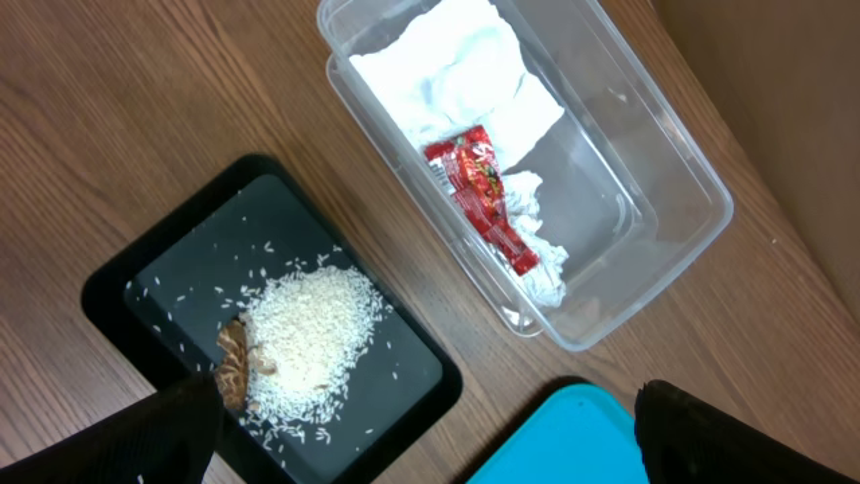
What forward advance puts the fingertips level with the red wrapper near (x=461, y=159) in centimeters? The red wrapper near (x=461, y=159): 30.0 cm.
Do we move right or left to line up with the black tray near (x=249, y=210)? Going by the photo, left.
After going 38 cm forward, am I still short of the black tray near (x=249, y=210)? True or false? false
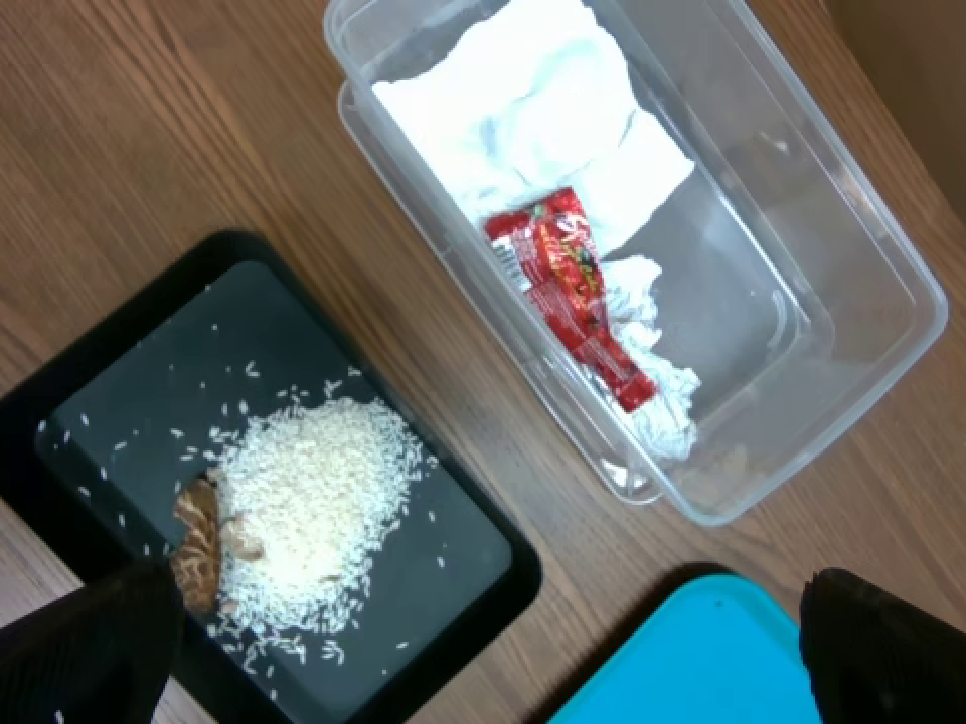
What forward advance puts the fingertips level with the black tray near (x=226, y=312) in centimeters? The black tray near (x=226, y=312): 28.7 cm.
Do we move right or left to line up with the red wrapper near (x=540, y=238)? Going by the photo, right.
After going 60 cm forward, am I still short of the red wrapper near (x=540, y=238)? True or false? false
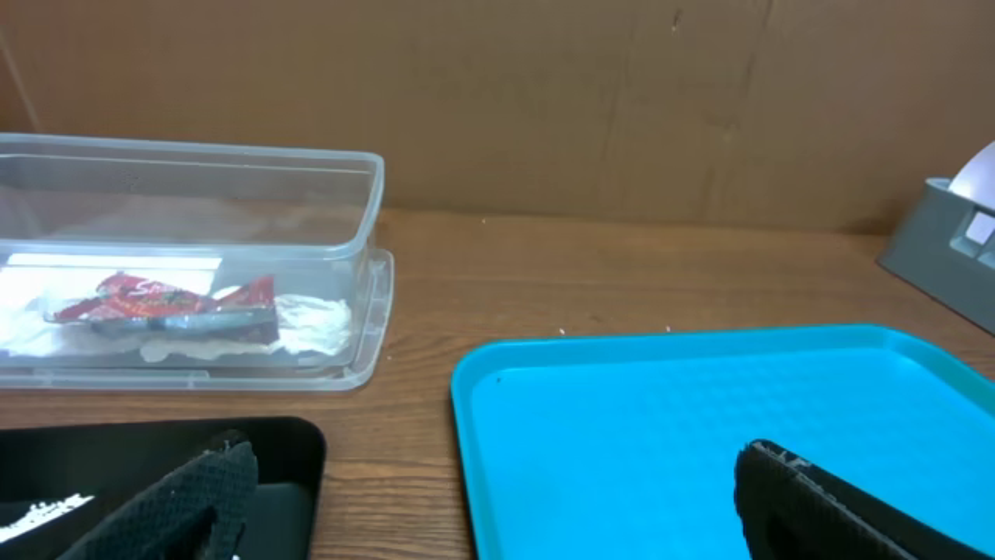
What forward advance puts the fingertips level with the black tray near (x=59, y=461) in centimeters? The black tray near (x=59, y=461): 11.0 cm.
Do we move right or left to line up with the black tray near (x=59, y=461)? Going by the photo, left.
